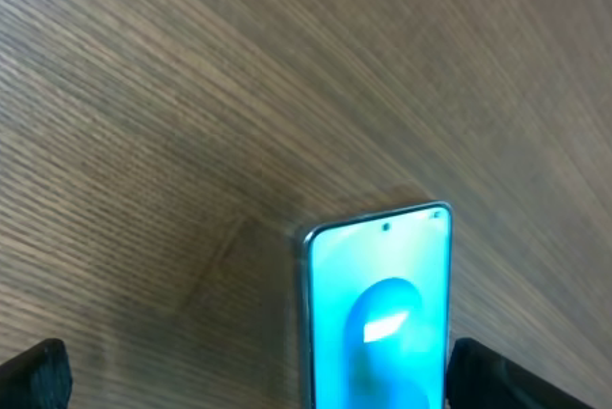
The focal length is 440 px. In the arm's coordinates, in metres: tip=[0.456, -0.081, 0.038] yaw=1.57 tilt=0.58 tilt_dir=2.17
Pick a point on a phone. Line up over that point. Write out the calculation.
Phone: at (375, 265)
Spot straight below the gripper: (183, 291)
Gap right in the image ≈ 0.071 m
Gap up in the image ≈ 0.002 m
Image right, in the arm's axes = (cos(yaw), sin(yaw)) = (cos(1.57), sin(1.57)) = (0.001, 1.000)
Image up, in the arm's axes = (-sin(yaw), cos(yaw)) = (-1.000, 0.001)
Move = gap right × image right + gap up × image up = 0.071 × (0.001, 1.000) + 0.002 × (-1.000, 0.001) = (-0.002, 0.071) m
New position = tip + move = (0.456, -0.081) + (-0.002, 0.071) = (0.454, -0.010) m
Distance to move = √((-0.002)² + 0.071²) = 0.071 m
Lined up before moving (within 0.02 m)? 0.071 ≥ 0.02, so no
